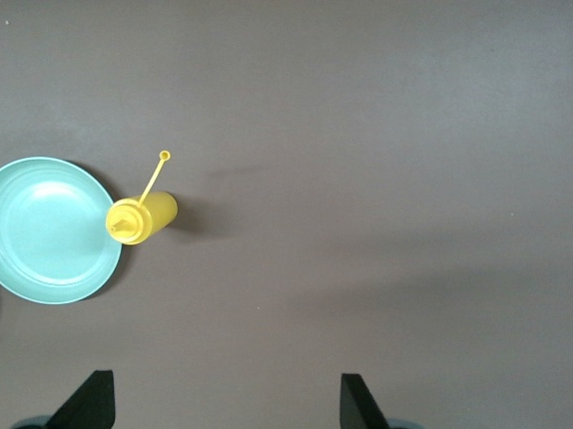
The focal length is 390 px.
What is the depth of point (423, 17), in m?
0.489
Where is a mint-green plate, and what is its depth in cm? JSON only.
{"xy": [44, 243], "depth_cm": 53.3}
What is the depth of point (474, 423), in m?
0.598
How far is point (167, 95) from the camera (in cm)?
50.2
